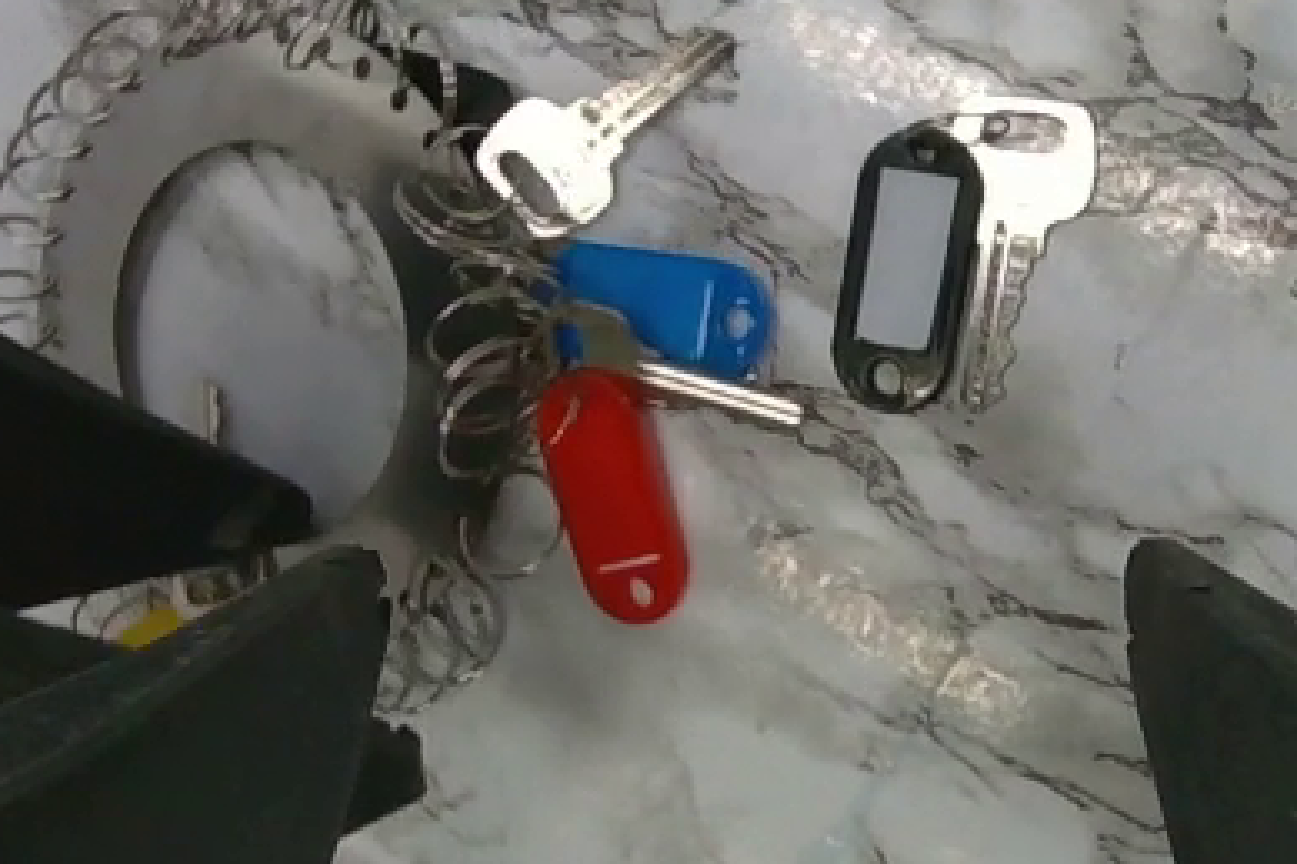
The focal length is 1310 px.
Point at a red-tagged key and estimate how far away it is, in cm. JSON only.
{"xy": [608, 482], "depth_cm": 24.4}
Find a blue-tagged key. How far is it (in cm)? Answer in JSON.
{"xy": [698, 308], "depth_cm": 23.6}
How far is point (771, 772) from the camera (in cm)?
24.2
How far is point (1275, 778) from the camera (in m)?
0.10
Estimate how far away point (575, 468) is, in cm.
24.6
